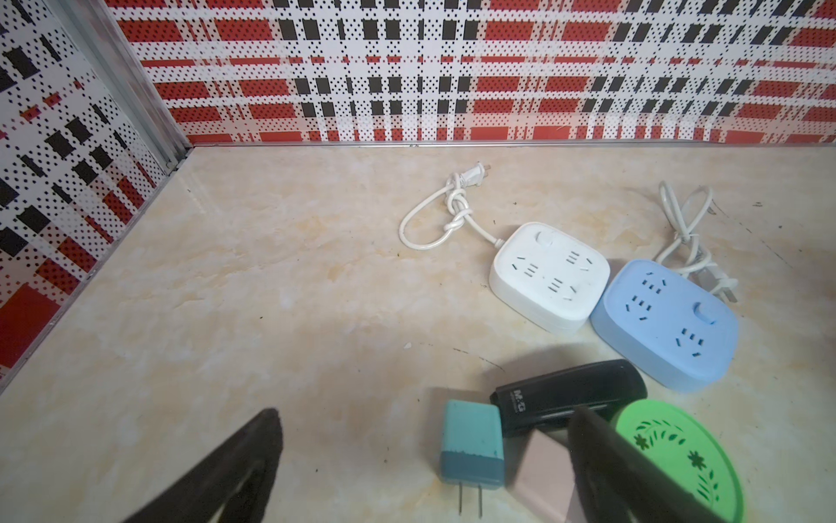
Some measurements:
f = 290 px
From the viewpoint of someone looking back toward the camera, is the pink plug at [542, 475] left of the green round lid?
no

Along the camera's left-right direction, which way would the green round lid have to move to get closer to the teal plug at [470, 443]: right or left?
left

